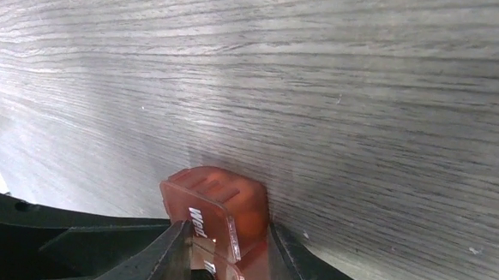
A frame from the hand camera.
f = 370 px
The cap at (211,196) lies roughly 2 centimetres from the fingertips.
